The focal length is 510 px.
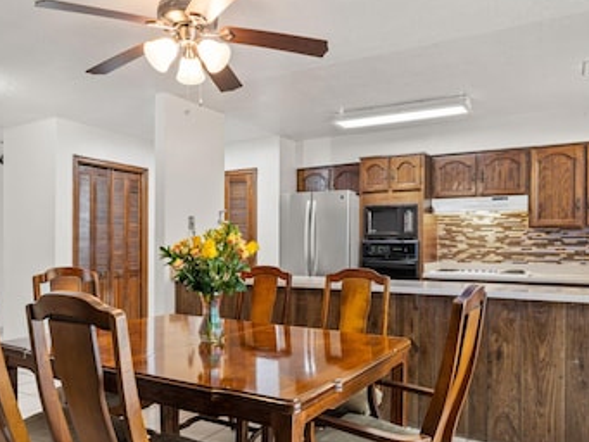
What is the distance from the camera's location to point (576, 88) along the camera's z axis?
13.9 ft

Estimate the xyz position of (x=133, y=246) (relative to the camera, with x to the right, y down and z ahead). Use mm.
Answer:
(-1892, 304, 5951)

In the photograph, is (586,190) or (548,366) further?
(586,190)

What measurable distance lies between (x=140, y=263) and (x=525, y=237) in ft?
14.0

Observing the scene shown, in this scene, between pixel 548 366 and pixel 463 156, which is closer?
pixel 548 366

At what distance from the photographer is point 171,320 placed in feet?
9.14

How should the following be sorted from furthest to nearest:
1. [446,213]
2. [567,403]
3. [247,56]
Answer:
1. [446,213]
2. [247,56]
3. [567,403]

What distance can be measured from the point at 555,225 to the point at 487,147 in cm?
100

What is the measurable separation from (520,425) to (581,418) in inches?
12.3

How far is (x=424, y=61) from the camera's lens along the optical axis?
3.56m

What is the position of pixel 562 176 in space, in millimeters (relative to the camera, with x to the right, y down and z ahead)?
(2476, -397, 4840)

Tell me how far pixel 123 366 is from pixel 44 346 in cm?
34

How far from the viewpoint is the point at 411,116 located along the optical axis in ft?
15.0

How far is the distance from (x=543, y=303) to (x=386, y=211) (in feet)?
8.40

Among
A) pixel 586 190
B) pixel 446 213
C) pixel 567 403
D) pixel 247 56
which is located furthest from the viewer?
pixel 446 213

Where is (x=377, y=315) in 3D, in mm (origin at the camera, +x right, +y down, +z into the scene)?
(526, 606, 3248)

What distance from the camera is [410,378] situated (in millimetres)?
3160

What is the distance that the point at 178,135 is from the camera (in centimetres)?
432

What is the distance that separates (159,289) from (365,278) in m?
2.12

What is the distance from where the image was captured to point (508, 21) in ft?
9.67

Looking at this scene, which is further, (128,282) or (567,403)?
(128,282)

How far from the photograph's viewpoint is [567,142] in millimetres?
4897

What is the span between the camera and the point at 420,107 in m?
4.32
